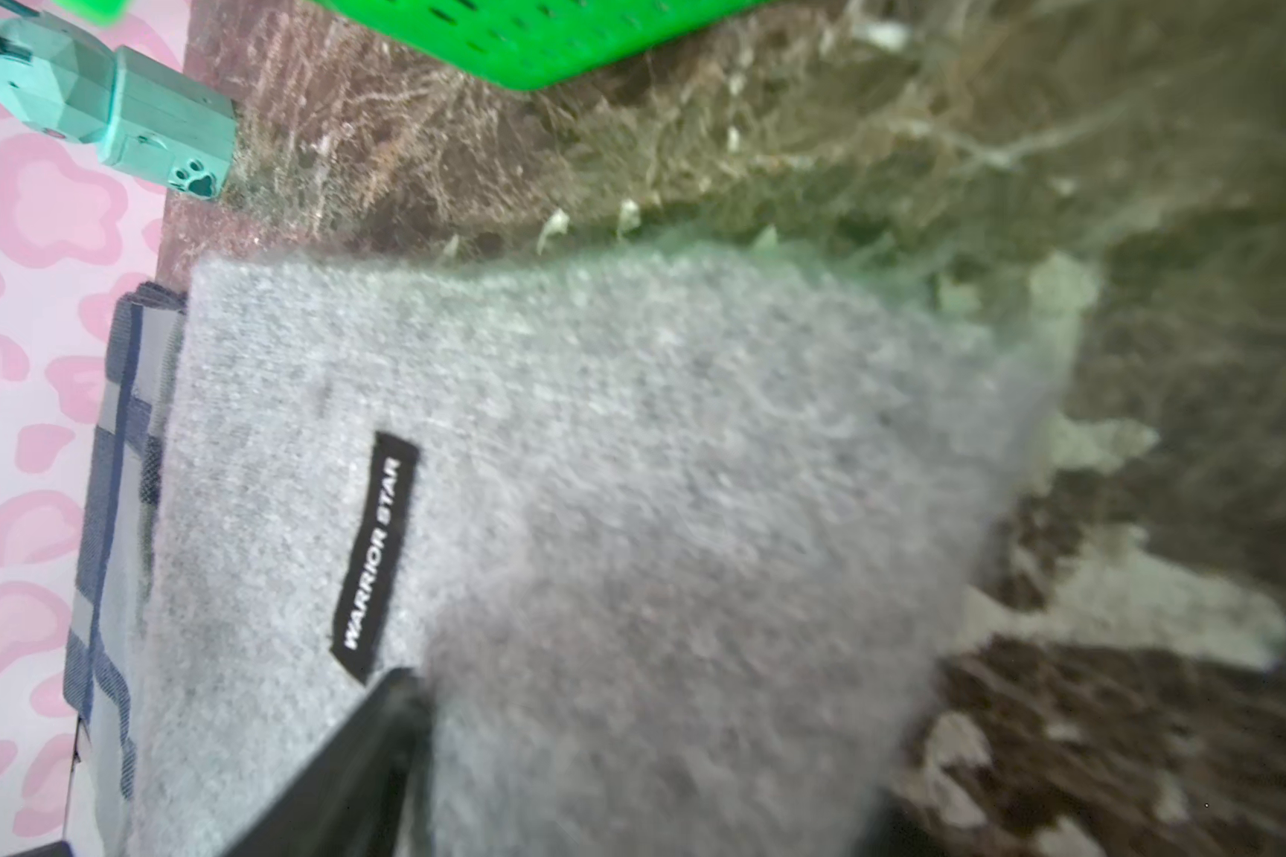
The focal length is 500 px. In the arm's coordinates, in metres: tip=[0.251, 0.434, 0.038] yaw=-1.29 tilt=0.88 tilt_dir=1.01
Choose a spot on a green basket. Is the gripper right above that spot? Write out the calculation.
Green basket: at (562, 11)
Where the gripper would land: (646, 663)
Error right in the image ≈ 0.005 m, ignoring height (the point only appears left of the landing spot because of the viewpoint)
Error up in the image ≈ 0.126 m
Image right, in the arm's axes = (cos(yaw), sin(yaw)) = (cos(-1.29), sin(-1.29)) = (0.277, -0.961)
Image up, in the arm's axes = (-sin(yaw), cos(yaw)) = (0.961, 0.277)
Move = error right × image right + error up × image up = 0.005 × (0.277, -0.961) + 0.126 × (0.961, 0.277) = (0.122, 0.030) m
New position = tip + move = (0.251, 0.434) + (0.122, 0.030) = (0.373, 0.464) m
Distance to move = √(0.122² + 0.030²) = 0.126 m
Lined up (within 0.02 m)? 0.126 ≥ 0.02, so no
